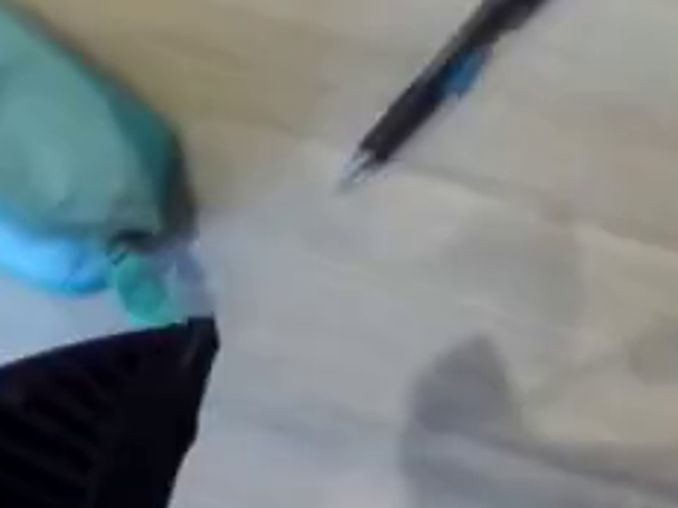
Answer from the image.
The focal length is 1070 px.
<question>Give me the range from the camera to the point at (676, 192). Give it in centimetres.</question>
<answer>Approximately 38.7 cm</answer>
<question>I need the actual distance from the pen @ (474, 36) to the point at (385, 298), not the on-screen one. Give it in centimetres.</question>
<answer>Approximately 10.5 cm</answer>
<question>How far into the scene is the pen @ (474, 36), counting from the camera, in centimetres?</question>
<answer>Approximately 40.4 cm</answer>
